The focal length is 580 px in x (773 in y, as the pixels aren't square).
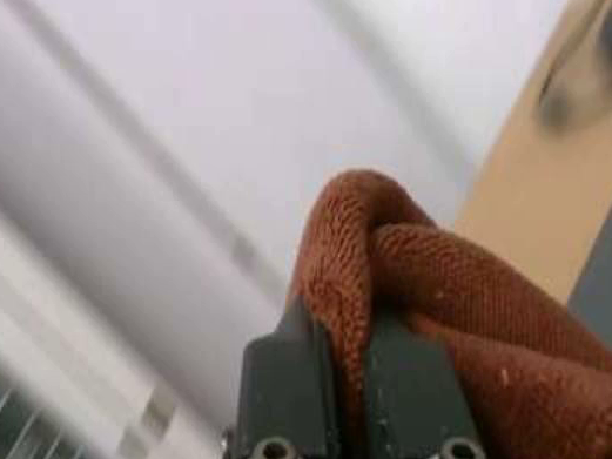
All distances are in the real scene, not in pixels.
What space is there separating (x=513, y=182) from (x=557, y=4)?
0.322m

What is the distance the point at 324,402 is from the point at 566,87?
0.705 metres

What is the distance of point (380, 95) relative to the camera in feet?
3.829

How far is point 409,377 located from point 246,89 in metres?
1.083

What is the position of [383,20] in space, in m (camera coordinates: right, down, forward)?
(0.152, -0.301, 1.156)

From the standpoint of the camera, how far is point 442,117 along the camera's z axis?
4.034 ft

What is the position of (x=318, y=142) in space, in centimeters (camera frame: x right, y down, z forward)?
(2.7, -12.7, 116.8)

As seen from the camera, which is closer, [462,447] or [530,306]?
[462,447]

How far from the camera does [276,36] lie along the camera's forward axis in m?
1.147

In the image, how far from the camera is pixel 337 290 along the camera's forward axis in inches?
4.89

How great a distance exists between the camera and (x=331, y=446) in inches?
3.76

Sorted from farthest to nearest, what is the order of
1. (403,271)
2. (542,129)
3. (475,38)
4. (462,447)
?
(475,38), (542,129), (403,271), (462,447)

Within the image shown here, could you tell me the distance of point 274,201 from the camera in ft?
3.869

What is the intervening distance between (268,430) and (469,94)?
1.109 metres

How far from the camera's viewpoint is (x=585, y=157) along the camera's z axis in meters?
0.581

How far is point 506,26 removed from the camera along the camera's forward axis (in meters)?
0.982

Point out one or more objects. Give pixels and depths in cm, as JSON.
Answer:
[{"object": "towel", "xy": [475, 317], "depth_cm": 13.4}]

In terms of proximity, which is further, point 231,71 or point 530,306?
point 231,71
